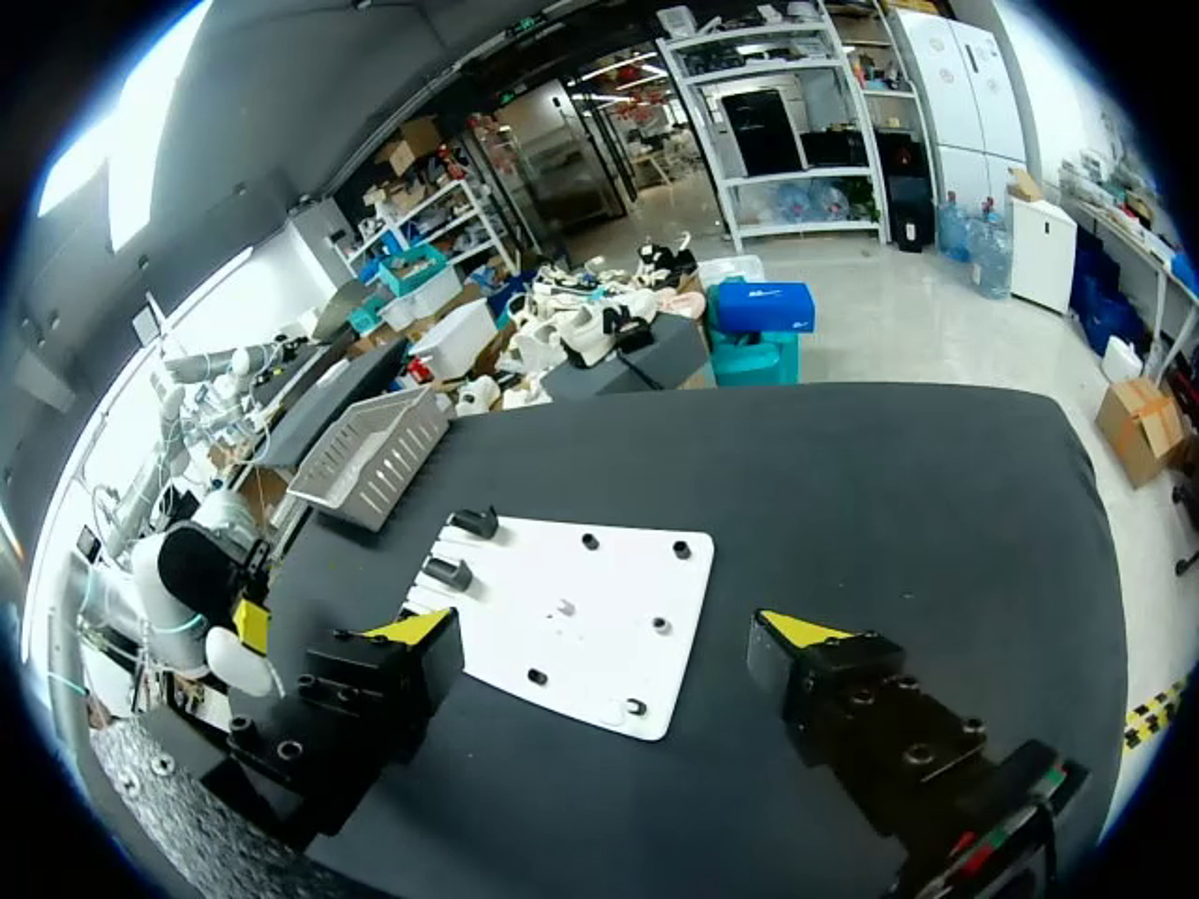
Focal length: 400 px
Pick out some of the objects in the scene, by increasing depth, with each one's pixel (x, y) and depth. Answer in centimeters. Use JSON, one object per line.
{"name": "white plastic board", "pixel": [594, 626], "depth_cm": 27.9}
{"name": "black plastic part", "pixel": [458, 574], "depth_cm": 32.8}
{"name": "black plastic part", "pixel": [484, 525], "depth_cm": 36.8}
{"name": "gray plastic basket", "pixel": [358, 469], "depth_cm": 67.4}
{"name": "white plastic bin", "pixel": [452, 345], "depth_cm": 166.4}
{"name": "white plastic bin", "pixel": [443, 287], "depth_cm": 236.9}

